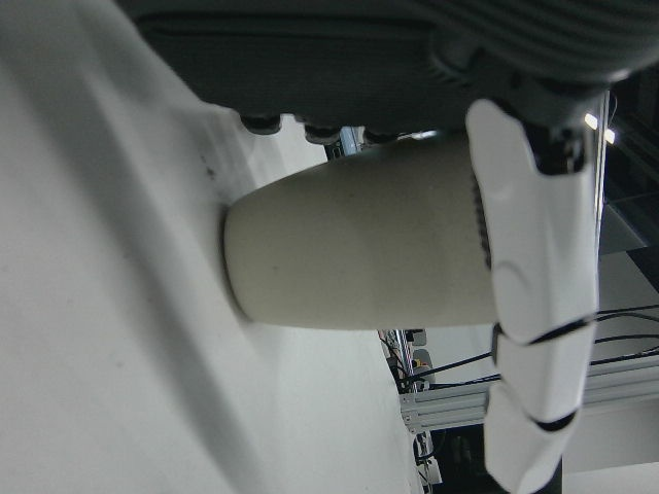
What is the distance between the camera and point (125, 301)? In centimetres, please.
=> 11.6
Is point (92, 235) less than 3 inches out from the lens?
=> Nope
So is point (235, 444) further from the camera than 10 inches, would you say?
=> Nope
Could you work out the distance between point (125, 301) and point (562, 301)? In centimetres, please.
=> 9.7
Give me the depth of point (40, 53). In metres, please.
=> 0.104
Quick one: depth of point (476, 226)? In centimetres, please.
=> 13.6
